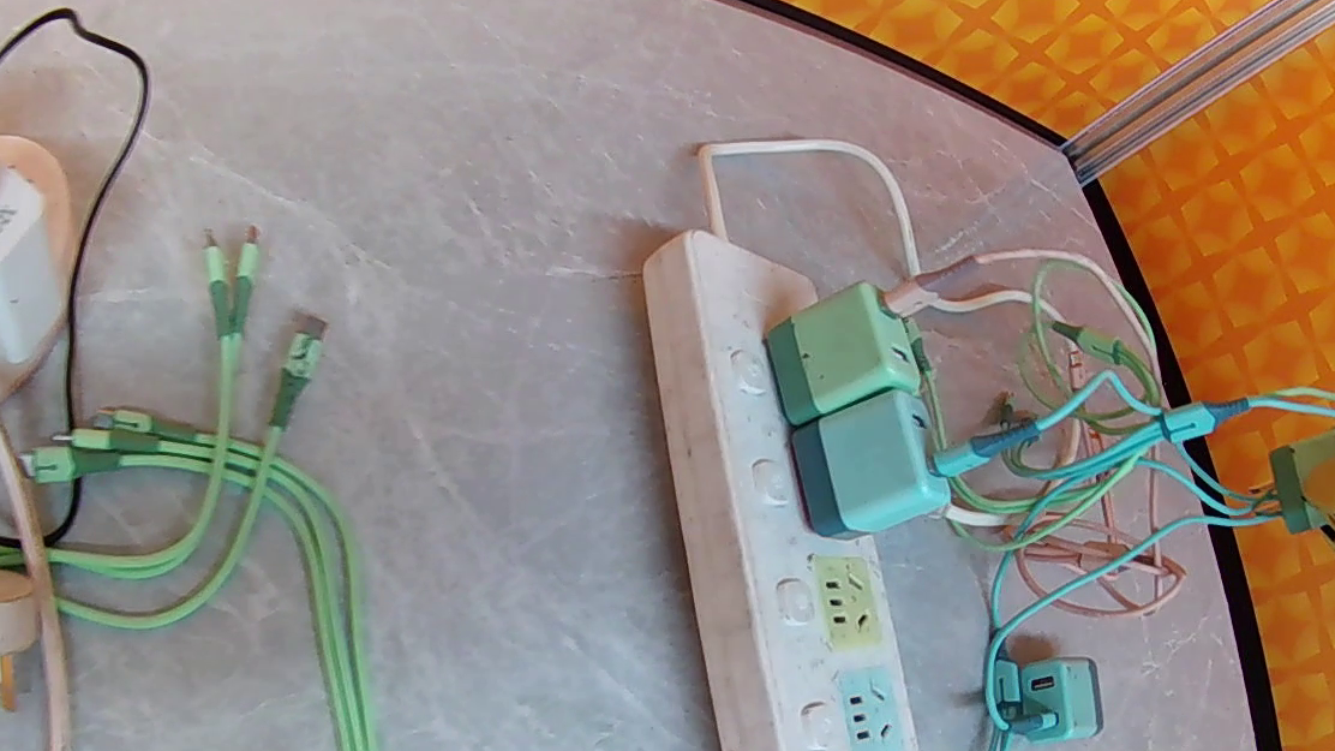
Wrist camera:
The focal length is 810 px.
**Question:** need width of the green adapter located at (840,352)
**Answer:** around 0.053 m

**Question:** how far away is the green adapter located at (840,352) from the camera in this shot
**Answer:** around 0.290 m

